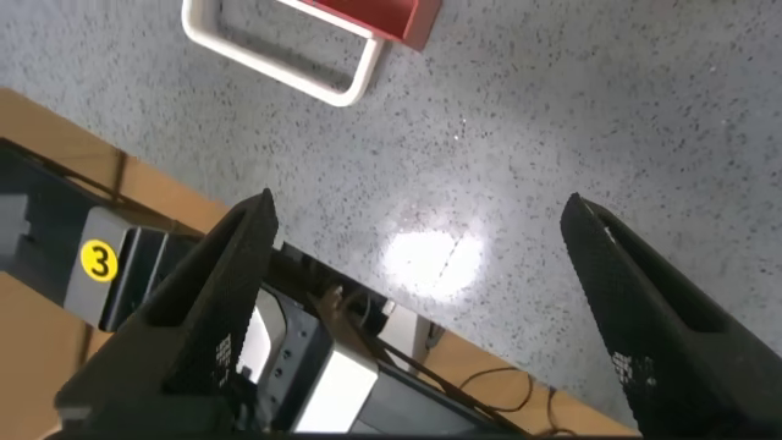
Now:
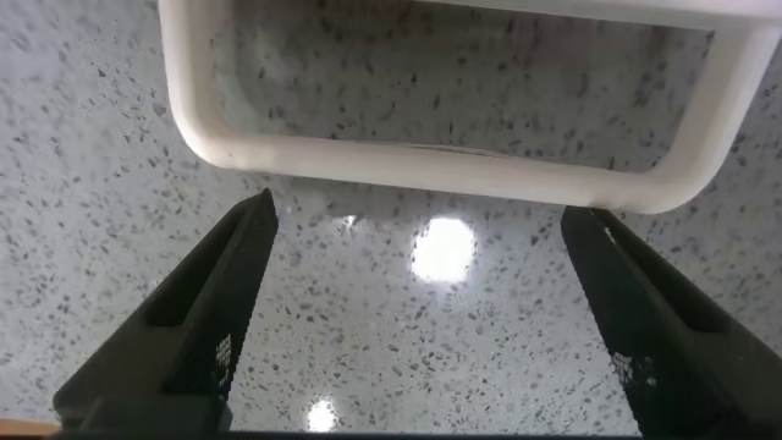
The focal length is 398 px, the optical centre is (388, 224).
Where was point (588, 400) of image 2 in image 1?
[346, 199]
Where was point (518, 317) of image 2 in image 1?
[319, 131]
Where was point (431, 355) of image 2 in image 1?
[274, 142]
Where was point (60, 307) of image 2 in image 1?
[114, 59]
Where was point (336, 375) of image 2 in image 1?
[227, 141]
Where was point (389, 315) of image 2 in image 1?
[259, 111]
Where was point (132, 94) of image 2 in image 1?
out of view
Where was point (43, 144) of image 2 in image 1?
out of view
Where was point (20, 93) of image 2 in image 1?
out of view
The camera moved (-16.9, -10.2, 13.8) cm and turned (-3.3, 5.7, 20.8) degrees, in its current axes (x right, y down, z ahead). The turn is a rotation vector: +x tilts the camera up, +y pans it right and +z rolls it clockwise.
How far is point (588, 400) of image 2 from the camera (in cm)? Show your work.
In image 1: (346, 199)
Lens distortion: small
With the camera's turn undone = (346, 199) rotated by (3.3, -5.7, -20.8) degrees = (296, 200)
Shift in x = 296 − 588 = -292 px
Pixels from centre = 296 − 388 = -92 px
Depth = (focal length × move right − pixels from centre × move ahead) ÷ shift = (398 × (-16.9) − (-92) × 13.8) ÷ (-292) = (-6726.2 − (-1269.6)) ÷ (-292) = -5456.6 ÷ (-292) = 18.7 cm
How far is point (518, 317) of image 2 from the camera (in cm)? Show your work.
In image 1: (319, 131)
Lens distortion: small
With the camera's turn undone = (319, 131) rotated by (3.3, -5.7, -20.8) degrees = (243, 143)
Shift in x = 243 − 518 = -275 px
Pixels from centre = 243 − 388 = -145 px
Depth = (focal length × move right − pixels from centre × move ahead) ÷ shift = (398 × (-16.9) − (-145) × 13.8) ÷ (-275) = (-6726.2 − (-2001)) ÷ (-275) = -4725.2 ÷ (-275) = 17.2 cm
